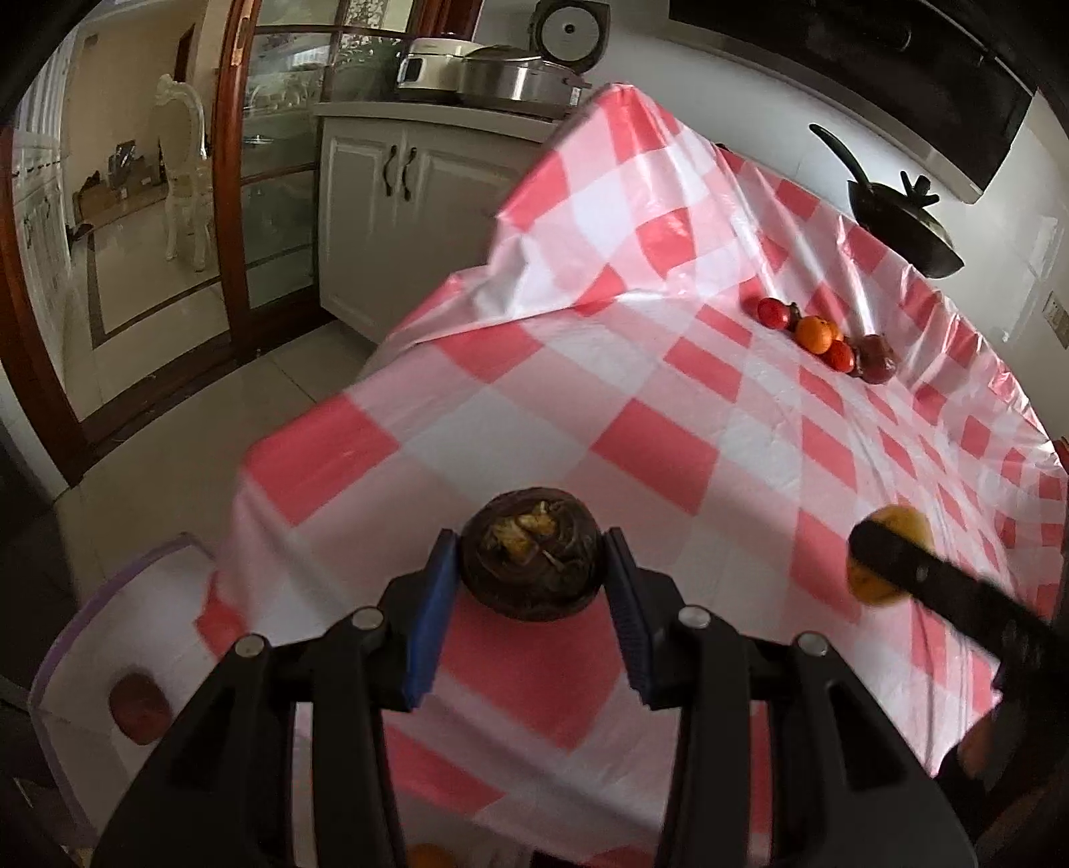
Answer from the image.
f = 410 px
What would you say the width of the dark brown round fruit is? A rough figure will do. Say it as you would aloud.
four centimetres
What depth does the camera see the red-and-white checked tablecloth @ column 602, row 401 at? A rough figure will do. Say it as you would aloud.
twenty-one centimetres
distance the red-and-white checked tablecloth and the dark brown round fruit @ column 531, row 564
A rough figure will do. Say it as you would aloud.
thirteen centimetres
